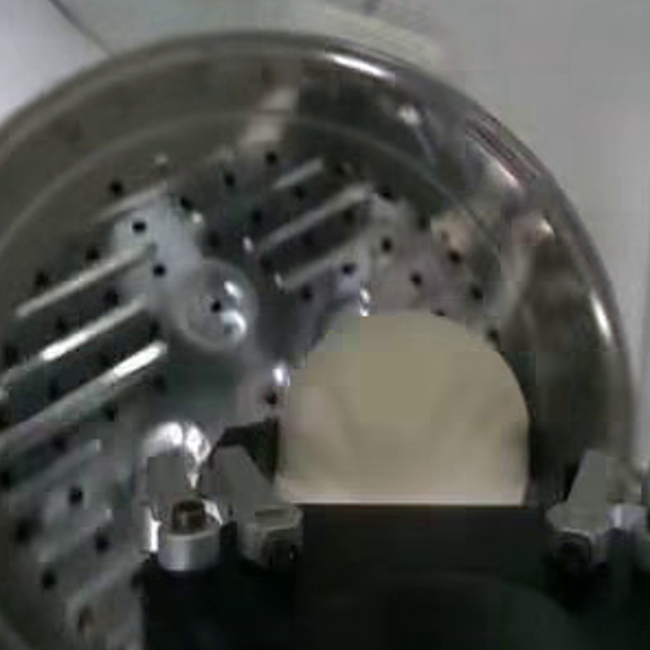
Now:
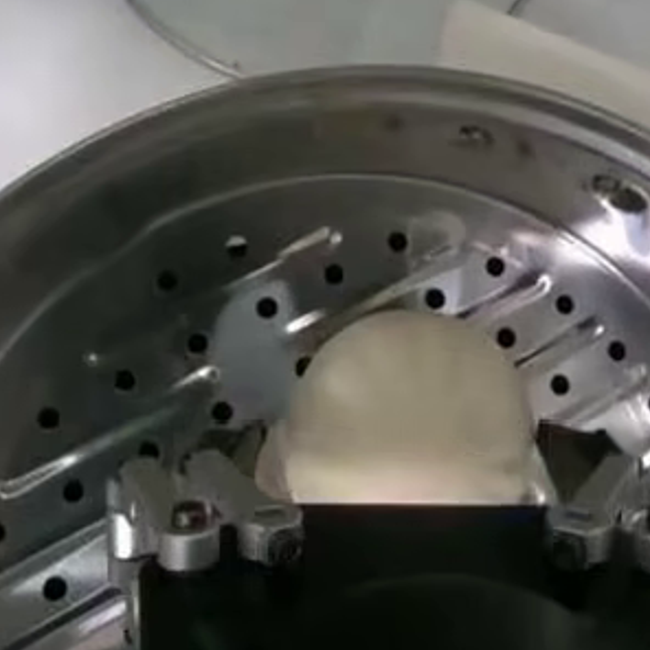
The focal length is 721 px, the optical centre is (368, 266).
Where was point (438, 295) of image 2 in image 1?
[300, 192]
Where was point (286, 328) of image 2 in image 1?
[200, 218]
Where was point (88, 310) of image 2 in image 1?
[63, 209]
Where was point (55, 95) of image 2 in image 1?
[8, 90]
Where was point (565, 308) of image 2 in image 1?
[385, 195]
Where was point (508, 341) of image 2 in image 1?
[349, 219]
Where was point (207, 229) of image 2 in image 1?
[140, 154]
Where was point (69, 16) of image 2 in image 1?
[14, 29]
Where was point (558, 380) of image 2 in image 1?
[385, 243]
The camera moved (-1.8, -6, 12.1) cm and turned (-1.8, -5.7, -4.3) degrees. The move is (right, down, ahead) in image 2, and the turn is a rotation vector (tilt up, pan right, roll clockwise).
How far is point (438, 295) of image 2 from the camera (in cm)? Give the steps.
Same point in image 1: (300, 192)
Lens distortion: small
With the camera's turn undone = (300, 192) rotated by (1.8, 5.7, 4.3) degrees = (378, 167)
Parallax in y = 167 − 295 = -128 px
Pixels from centre = 167 − 266 = -99 px
Depth = (focal length × move down − pixels from centre × move ahead) ÷ parallax = (721 × (-6) − (-99) × 12.1) ÷ (-128) = (-4326 − (-1197.9)) ÷ (-128) = -3128.1 ÷ (-128) = 24.4 cm
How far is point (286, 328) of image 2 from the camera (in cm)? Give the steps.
Same point in image 1: (200, 218)
Lens distortion: small
With the camera's turn undone = (200, 218) rotated by (1.8, 5.7, 4.3) degrees = (279, 187)
Parallax in y = 187 − 328 = -141 px
Pixels from centre = 187 − 266 = -79 px
Depth = (focal length × move down − pixels from centre × move ahead) ÷ parallax = (721 × (-6) − (-79) × 12.1) ÷ (-141) = (-4326 − (-955.9)) ÷ (-141) = -3370.1 ÷ (-141) = 23.9 cm
